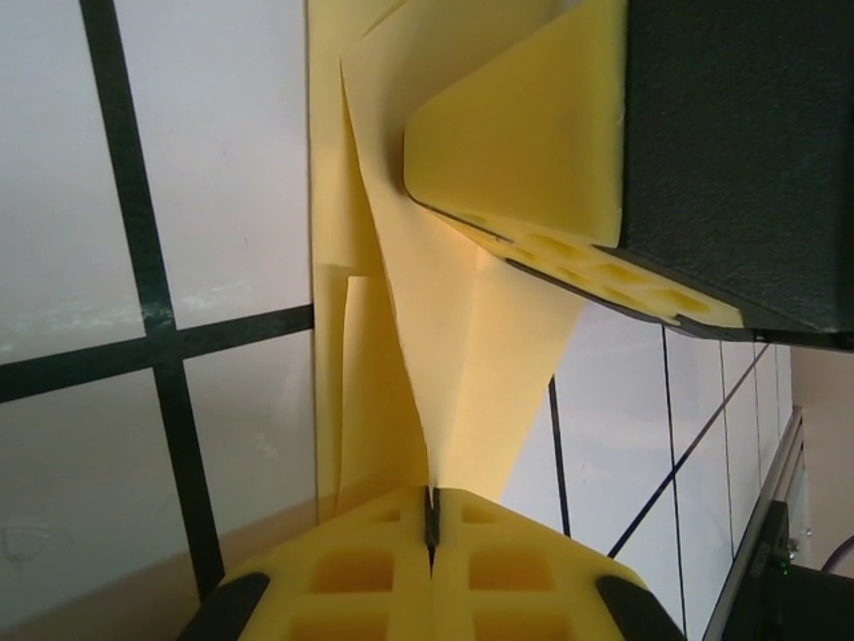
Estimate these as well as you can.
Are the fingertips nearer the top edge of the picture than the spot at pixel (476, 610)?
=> Yes.
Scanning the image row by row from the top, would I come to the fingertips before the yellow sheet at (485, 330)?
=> No.
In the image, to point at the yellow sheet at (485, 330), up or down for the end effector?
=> Up, in the camera frame.
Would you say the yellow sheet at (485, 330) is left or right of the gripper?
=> I'm going with right.
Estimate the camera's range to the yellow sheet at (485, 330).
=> Close to 5 inches.
